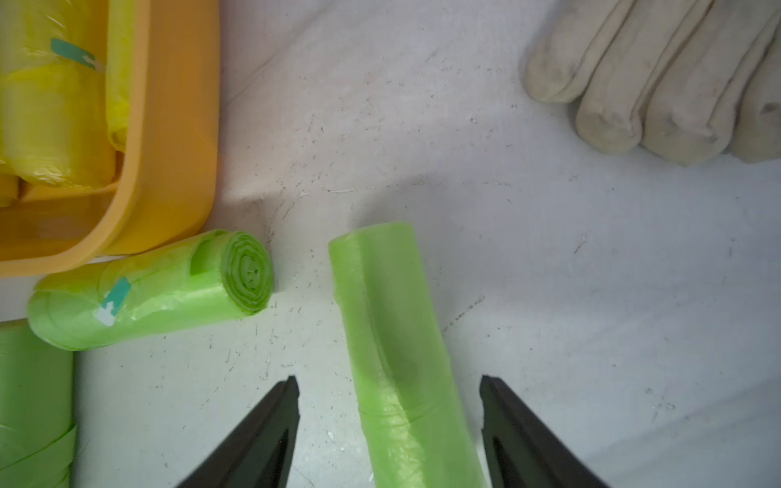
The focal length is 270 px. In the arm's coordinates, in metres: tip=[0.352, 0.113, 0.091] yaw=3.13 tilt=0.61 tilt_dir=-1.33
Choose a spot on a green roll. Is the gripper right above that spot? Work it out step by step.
Green roll: at (392, 321)
Where the gripper would land: (400, 364)
Offset right in the image ≈ -0.004 m
Offset up in the image ≈ 0.018 m
Image right, in the arm's axes = (cos(yaw), sin(yaw)) = (cos(3.13), sin(3.13)) = (-1.000, 0.012)
Image up, in the arm's axes = (-sin(yaw), cos(yaw)) = (-0.012, -1.000)
Move = offset right * image right + offset up * image up = -0.004 * (-1.000, 0.012) + 0.018 * (-0.012, -1.000) = (0.004, -0.018) m
Goal = tip + move = (0.352, 0.113) + (0.004, -0.018) = (0.356, 0.095) m
Length of the move = sqrt(0.004^2 + (-0.018)^2) = 0.018 m
Lined up (within 0.02 m)? 0.018 < 0.02, so yes
